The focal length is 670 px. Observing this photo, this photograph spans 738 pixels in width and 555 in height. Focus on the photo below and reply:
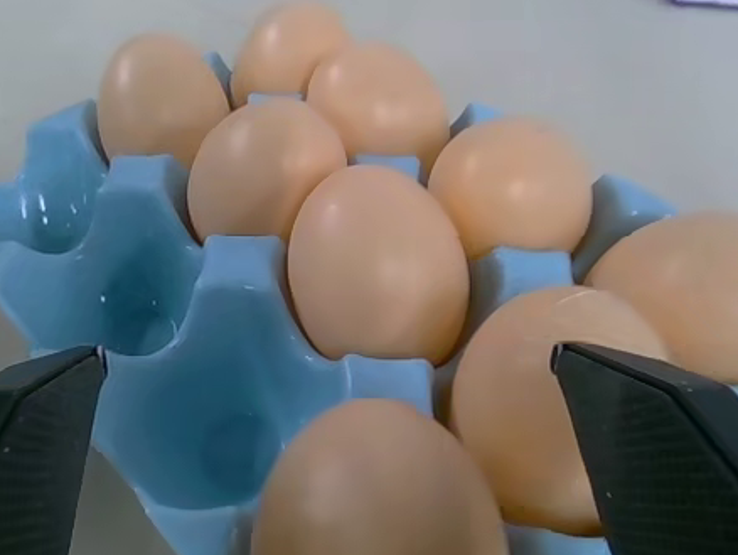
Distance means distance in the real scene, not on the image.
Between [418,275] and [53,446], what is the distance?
83 millimetres

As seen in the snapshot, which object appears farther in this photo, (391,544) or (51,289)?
(51,289)

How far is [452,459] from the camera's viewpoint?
0.344ft

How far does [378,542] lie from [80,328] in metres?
0.098

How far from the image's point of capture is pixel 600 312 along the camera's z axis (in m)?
0.127

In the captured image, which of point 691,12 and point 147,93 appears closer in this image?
point 147,93

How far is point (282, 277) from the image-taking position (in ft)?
0.489

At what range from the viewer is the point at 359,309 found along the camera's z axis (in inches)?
5.44

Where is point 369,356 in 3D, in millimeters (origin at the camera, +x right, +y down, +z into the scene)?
(0, 16, 138)

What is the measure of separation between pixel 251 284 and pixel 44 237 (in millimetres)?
83

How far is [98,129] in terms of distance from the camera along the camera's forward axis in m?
0.198

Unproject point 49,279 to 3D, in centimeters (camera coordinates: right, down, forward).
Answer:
(-7.8, 0.0, 15.6)

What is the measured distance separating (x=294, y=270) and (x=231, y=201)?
2.7 cm

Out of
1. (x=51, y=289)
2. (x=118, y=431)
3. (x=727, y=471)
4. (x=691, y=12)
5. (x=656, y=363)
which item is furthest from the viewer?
(x=691, y=12)

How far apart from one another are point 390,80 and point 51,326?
0.367 ft

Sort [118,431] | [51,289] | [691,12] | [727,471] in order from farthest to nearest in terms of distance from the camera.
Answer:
[691,12]
[51,289]
[118,431]
[727,471]

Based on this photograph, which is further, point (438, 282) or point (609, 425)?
point (438, 282)

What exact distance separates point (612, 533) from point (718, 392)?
25mm

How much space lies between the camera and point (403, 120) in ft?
0.608

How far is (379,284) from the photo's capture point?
0.139 m

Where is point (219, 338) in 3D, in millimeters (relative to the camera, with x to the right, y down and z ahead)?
(-33, 13, 144)

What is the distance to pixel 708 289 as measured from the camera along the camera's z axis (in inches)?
5.68

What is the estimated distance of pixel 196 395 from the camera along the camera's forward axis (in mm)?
143
